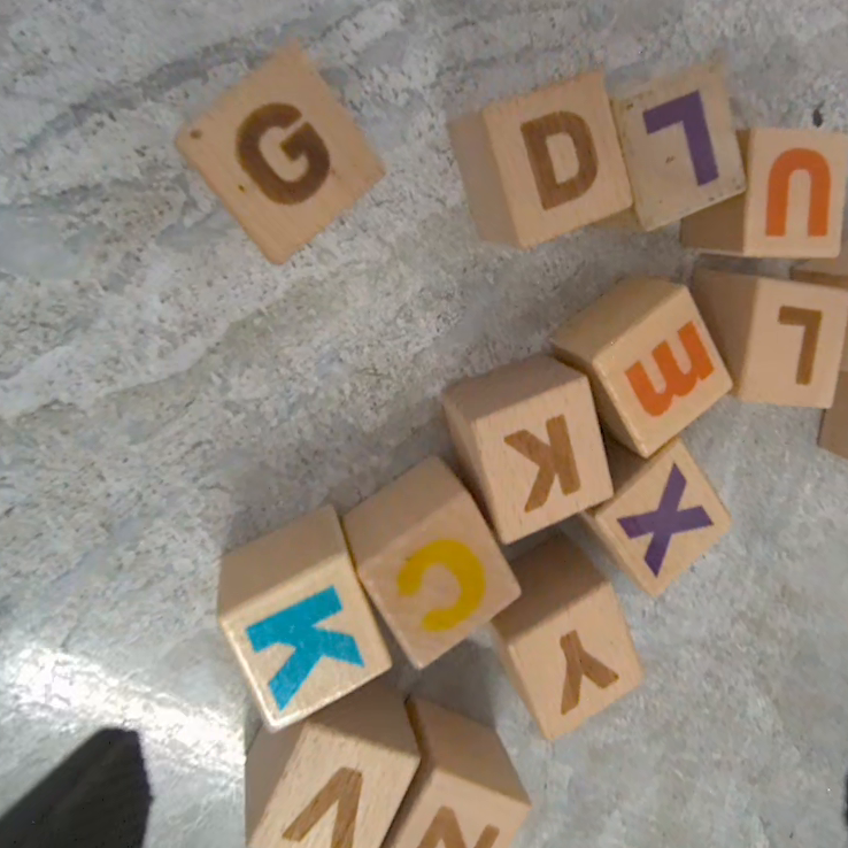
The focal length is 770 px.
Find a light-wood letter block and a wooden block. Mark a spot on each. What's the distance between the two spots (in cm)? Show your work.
Light-wood letter block: pixel (468, 803), depth ≈ 18.6 cm
Wooden block: pixel (277, 147), depth ≈ 15.1 cm
Gap in the image plane ≈ 14.5 cm
Depth gap = 18.6 - 15.1 = 3.5 cm
Distance = √(gap in the image plane² + depth gap²) = √(14.5² + 3.5²) = 14.9 cm
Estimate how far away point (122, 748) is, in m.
0.089
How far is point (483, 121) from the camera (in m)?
0.164
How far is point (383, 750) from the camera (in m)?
0.176
